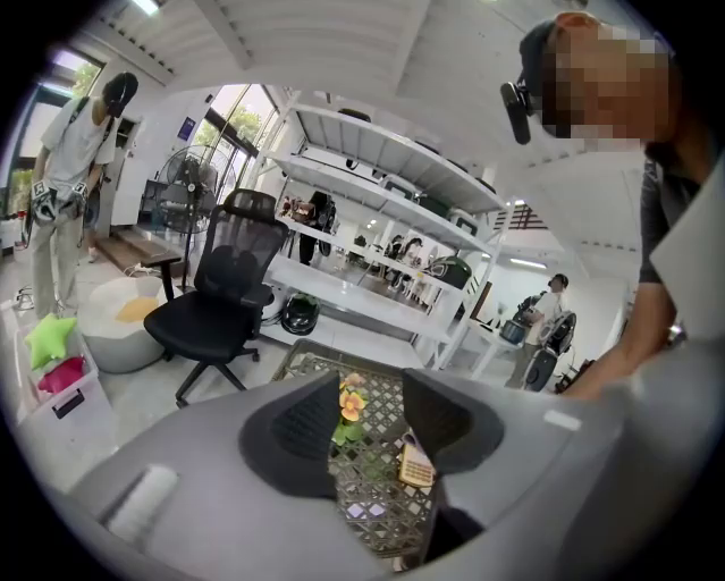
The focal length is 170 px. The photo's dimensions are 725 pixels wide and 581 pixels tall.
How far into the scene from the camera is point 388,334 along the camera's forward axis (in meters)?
2.029

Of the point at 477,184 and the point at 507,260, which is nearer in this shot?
the point at 477,184

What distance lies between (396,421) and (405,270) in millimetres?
962

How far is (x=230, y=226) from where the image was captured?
34.15 inches

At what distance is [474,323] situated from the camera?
5.812 ft

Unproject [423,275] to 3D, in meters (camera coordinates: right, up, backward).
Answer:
(0.448, 0.112, -1.203)

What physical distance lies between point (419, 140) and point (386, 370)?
1.651 meters

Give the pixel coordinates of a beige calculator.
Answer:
(416, 463)

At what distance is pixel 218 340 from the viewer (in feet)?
2.010

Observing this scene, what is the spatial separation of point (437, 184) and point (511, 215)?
717mm

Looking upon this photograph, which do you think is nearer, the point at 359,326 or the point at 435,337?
the point at 435,337

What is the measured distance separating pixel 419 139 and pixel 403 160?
0.762 feet

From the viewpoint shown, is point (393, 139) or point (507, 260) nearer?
point (393, 139)

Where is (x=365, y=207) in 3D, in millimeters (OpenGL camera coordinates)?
(32, 829, -1591)

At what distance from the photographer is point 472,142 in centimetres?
138.5

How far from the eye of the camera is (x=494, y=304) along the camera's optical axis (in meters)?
4.461

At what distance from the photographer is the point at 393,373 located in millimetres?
620

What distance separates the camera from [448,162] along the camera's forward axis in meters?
0.979

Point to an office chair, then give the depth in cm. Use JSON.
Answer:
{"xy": [216, 313], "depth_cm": 75.7}
